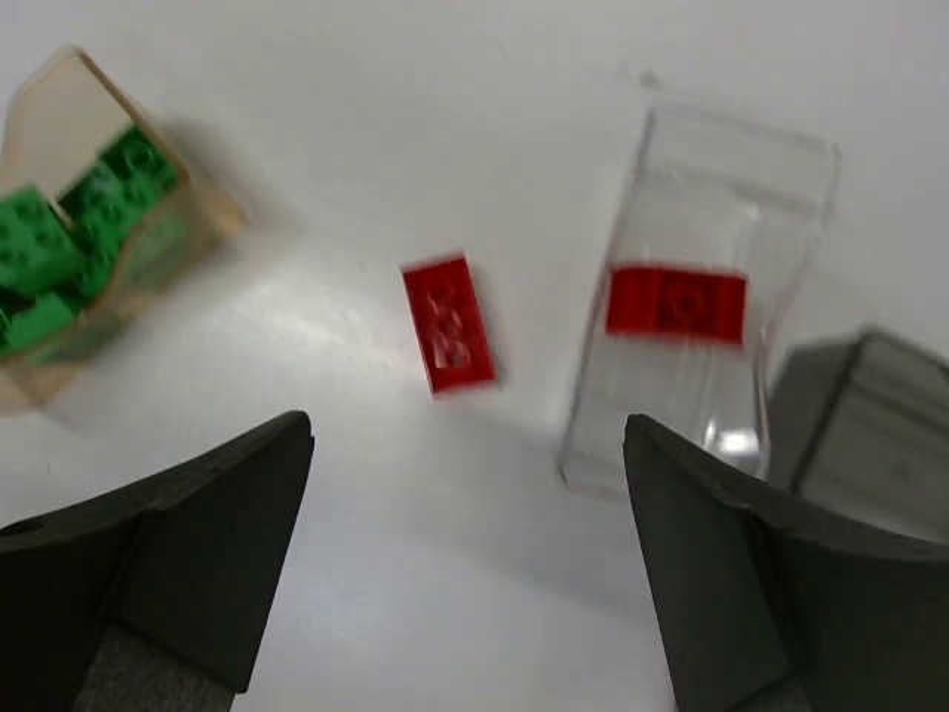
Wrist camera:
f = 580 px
[request] Direction check: does moving the red lego at pixel (442, 303) to the square lime brick at pixel (40, 258) mean going left or right in the image?
[reply] left
[request] Does the red lego at pixel (442, 303) exceed the width that fits between gripper fingers opened to 20mm? Write 1 for yes and 0 for no.
[reply] 1
